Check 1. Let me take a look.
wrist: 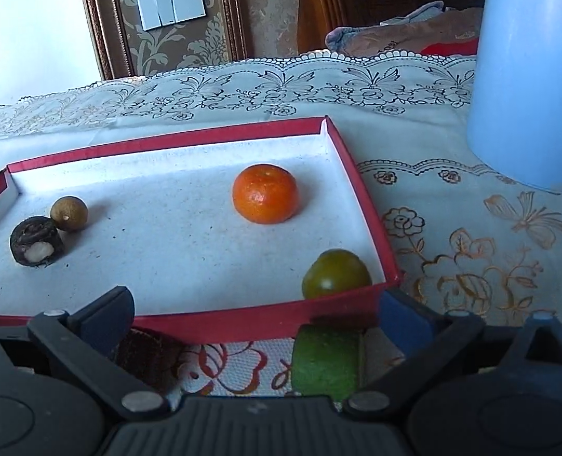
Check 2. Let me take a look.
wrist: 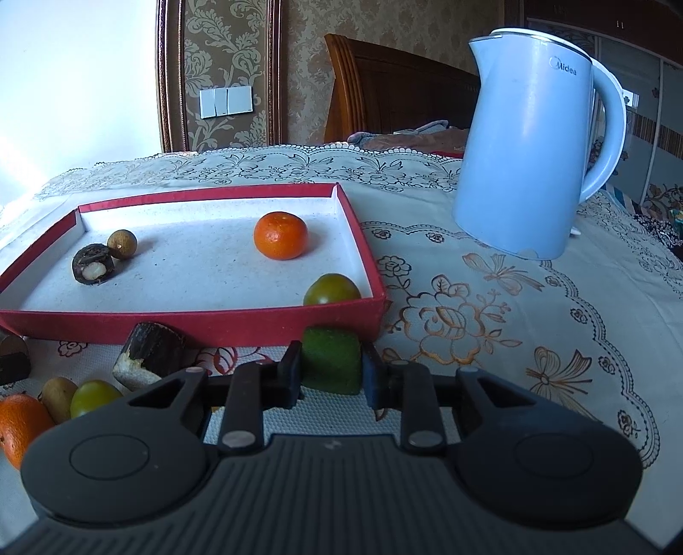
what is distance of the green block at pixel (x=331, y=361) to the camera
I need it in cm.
12.6 cm.
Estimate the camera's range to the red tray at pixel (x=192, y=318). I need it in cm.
15.7 cm.
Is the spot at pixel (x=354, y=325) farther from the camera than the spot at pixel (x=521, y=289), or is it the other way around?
The spot at pixel (x=521, y=289).
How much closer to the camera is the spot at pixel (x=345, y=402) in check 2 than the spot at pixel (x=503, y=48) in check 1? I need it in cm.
9.5 cm.
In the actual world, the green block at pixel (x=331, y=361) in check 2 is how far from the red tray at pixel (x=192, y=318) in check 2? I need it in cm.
8.1 cm.
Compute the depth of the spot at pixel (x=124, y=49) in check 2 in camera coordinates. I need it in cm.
58.2 cm.
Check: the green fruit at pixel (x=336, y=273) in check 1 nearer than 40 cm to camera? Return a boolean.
True
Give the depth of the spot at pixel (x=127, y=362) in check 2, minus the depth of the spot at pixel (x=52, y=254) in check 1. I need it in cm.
-11.6 cm.
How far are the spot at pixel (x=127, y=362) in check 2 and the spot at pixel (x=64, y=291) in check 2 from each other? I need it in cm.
16.2 cm.
